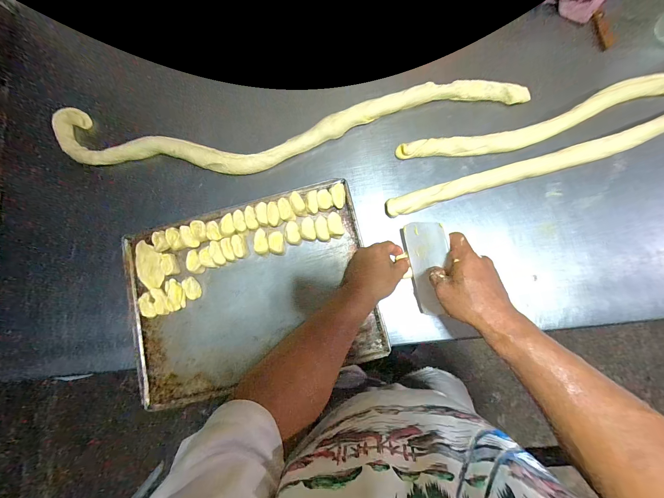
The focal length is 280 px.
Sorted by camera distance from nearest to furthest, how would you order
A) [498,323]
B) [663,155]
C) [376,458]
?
[376,458]
[498,323]
[663,155]

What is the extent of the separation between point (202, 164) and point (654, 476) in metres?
0.707

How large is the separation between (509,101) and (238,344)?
68.0cm

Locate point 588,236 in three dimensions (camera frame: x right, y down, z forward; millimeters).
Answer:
(454, -22, 498)

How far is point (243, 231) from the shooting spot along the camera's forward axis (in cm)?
53.2

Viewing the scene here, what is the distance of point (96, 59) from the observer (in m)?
0.627

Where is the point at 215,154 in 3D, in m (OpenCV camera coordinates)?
(-0.227, -0.186, 0.551)

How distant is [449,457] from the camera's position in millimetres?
245

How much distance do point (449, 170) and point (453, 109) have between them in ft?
0.441

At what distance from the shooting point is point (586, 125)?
1.717 ft

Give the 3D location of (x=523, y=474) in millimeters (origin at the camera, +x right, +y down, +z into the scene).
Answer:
(154, 182, 227)

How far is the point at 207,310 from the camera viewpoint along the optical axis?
1.726ft

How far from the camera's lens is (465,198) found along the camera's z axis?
523mm

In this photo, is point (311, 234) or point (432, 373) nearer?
point (311, 234)

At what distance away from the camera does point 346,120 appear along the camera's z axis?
0.544 metres

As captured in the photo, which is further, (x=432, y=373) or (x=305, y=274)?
(x=432, y=373)

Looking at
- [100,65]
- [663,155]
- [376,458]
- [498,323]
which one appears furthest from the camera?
[100,65]

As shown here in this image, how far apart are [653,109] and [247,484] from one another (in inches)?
32.66

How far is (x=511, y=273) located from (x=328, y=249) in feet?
1.095

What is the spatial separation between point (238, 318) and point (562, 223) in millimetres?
611

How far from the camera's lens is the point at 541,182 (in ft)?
1.667

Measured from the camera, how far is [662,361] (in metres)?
1.121
